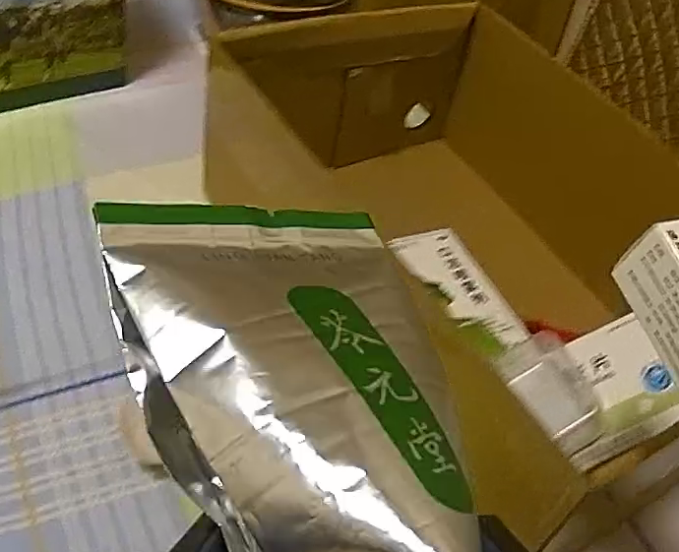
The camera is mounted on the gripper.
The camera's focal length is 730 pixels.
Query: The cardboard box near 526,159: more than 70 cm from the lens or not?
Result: No.
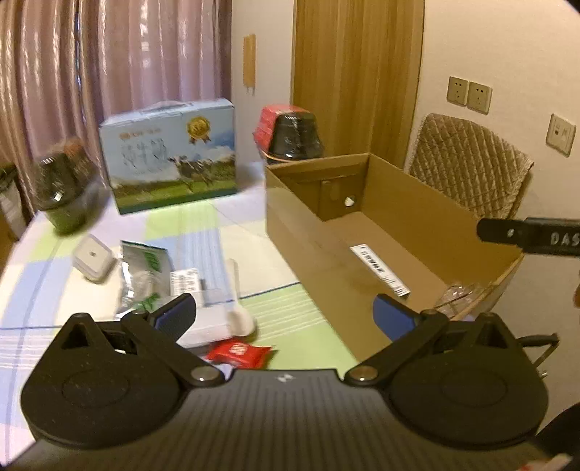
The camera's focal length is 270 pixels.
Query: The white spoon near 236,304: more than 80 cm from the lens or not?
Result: No.
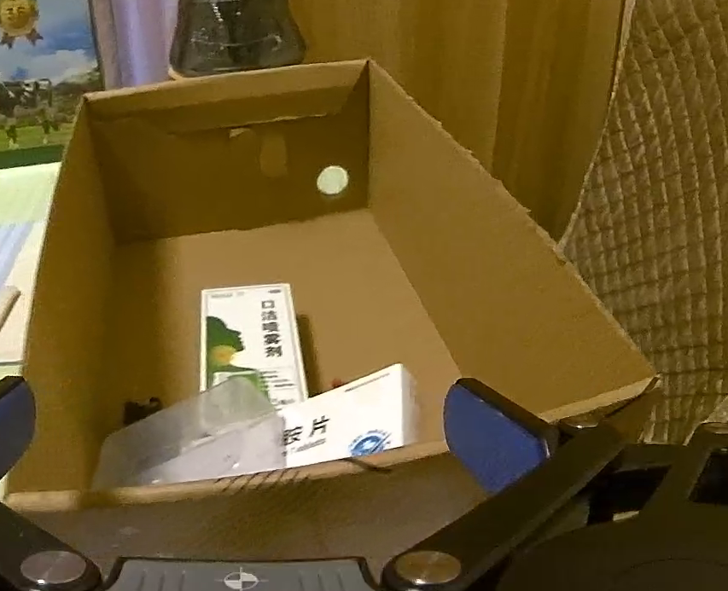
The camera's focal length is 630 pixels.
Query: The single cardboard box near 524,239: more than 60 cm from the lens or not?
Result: No.
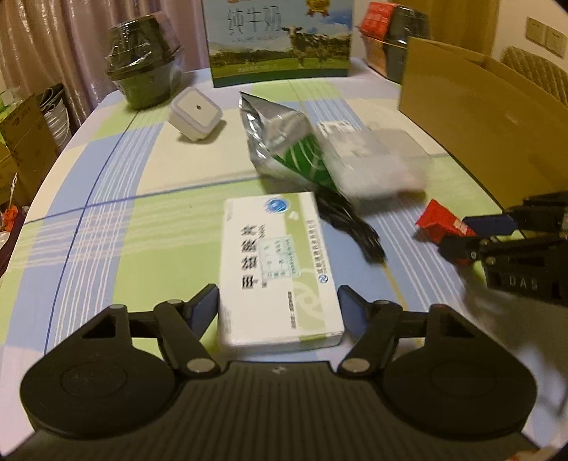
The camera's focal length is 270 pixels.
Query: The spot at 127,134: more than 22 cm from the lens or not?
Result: Yes.
